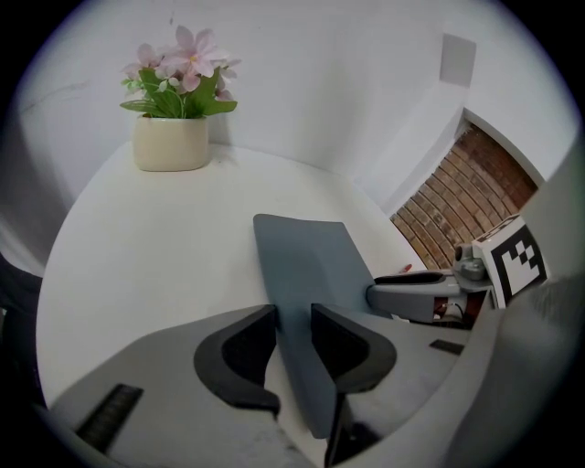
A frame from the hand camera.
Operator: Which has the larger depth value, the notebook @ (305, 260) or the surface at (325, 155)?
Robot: the surface at (325, 155)
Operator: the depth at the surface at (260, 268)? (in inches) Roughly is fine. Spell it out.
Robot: five inches
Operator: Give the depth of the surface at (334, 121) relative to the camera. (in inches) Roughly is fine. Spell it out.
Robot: fourteen inches
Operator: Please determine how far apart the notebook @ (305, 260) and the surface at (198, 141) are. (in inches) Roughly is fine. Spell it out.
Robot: nine inches
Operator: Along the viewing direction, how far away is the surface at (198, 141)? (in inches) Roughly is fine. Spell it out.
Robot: seven inches
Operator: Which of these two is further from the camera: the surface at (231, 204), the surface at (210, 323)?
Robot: the surface at (231, 204)
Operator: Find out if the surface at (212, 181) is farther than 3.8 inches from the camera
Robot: yes
